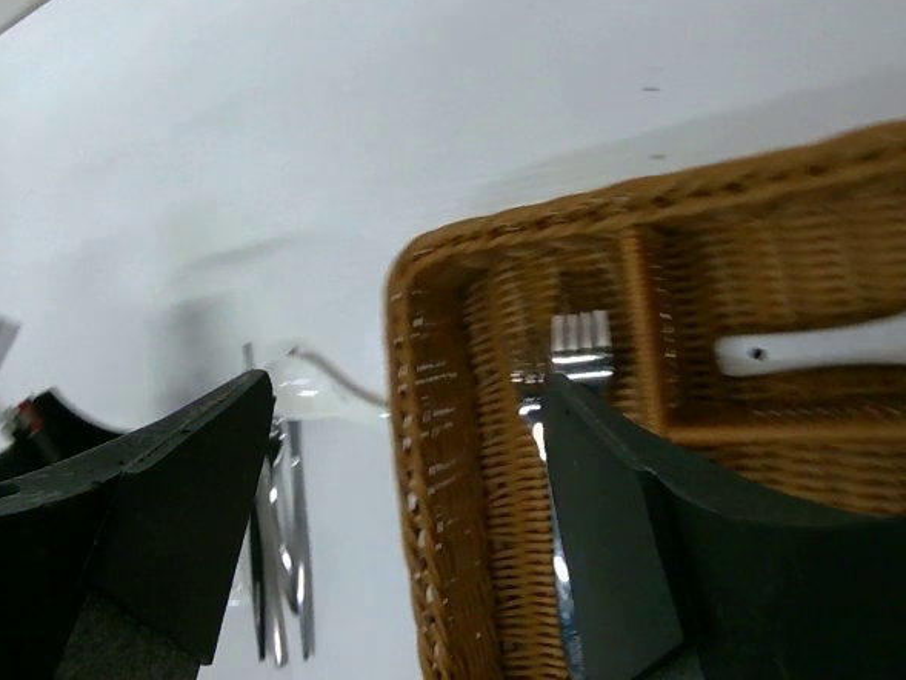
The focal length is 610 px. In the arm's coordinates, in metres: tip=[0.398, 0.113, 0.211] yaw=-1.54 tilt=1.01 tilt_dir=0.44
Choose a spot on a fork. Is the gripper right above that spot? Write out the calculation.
Fork: pixel (583, 357)
Where the gripper would land: (604, 354)
Error right in the image: about -0.010 m
Error up in the image: about -0.002 m
Image right, in the arm's axes = (cos(yaw), sin(yaw)) = (cos(-1.54), sin(-1.54)) = (0.031, -1.000)
Image up, in the arm's axes = (-sin(yaw), cos(yaw)) = (1.000, 0.031)
Move = error right * image right + error up * image up = -0.010 * (0.031, -1.000) + (-0.002) * (1.000, 0.031) = (-0.002, 0.010) m
Goal = tip + move = (0.398, 0.113) + (-0.002, 0.010) = (0.396, 0.123) m
Length of the move = sqrt((-0.002)^2 + 0.010^2) = 0.010 m
Lined up (within 0.02 m)? 0.010 < 0.02, so yes
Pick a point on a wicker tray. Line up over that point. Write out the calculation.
Wicker tray: pixel (780, 240)
Where the gripper would land: (604, 354)
Error right in the image: about 0.074 m
Error up in the image: about 0.052 m
Image right, in the arm's axes = (cos(yaw), sin(yaw)) = (cos(-1.54), sin(-1.54)) = (0.031, -1.000)
Image up, in the arm's axes = (-sin(yaw), cos(yaw)) = (1.000, 0.031)
Move = error right * image right + error up * image up = 0.074 * (0.031, -1.000) + 0.052 * (1.000, 0.031) = (0.054, -0.072) m
Goal = tip + move = (0.398, 0.113) + (0.054, -0.072) = (0.452, 0.041) m
Length of the move = sqrt(0.054^2 + (-0.072)^2) = 0.090 m
Lined up already (within 0.02 m)? 0.090 >= 0.02, so no
